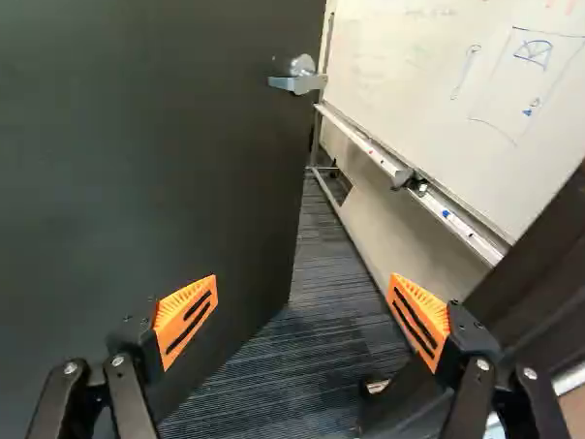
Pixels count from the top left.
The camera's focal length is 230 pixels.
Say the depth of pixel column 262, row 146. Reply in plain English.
Its depth is about 57.8 cm.

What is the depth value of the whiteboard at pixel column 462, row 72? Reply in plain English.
The camera is 70.4 cm from the whiteboard at pixel column 462, row 72.

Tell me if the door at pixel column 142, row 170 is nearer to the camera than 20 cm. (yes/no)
No.

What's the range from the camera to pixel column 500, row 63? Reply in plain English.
The camera is 59.8 cm from pixel column 500, row 63.

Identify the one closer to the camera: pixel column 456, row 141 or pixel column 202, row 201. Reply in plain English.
Pixel column 202, row 201 is nearer the lens.

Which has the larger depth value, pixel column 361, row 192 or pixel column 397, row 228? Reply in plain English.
That would be pixel column 361, row 192.

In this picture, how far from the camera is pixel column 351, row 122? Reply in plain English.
Estimated at 140.6 cm.

